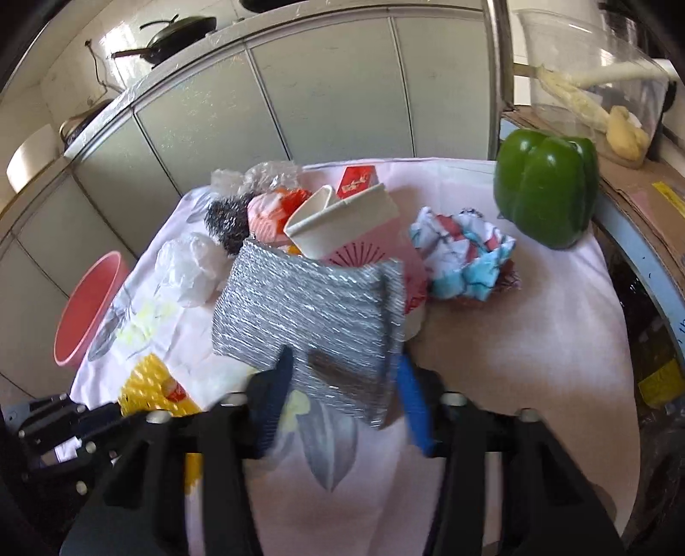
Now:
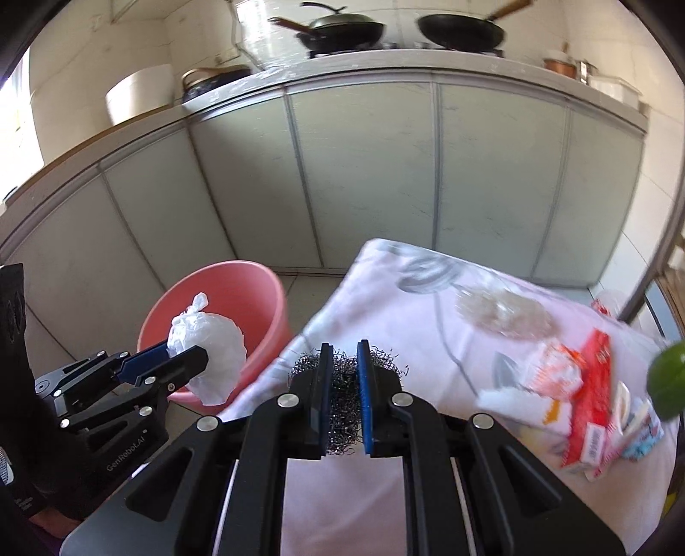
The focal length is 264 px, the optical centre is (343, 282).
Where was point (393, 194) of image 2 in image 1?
[246, 160]
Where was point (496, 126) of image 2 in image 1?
[318, 62]
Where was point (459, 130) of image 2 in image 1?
[282, 80]
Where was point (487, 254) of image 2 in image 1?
hidden
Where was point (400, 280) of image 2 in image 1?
[189, 216]
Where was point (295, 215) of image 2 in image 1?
hidden
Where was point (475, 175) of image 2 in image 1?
[313, 113]
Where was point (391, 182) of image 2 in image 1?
[240, 150]
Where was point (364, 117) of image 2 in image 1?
[199, 105]
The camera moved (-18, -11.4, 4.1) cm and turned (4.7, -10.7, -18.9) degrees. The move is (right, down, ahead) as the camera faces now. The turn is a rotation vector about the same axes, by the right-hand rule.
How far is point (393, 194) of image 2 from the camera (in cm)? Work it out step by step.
Match in image 1: (246, 160)
Lens distortion: too large to triangulate
Estimated depth ≈ 73.4 cm
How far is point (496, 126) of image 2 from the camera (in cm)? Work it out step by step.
Match in image 1: (318, 62)
Lens distortion: too large to triangulate
Estimated depth ≈ 51.3 cm
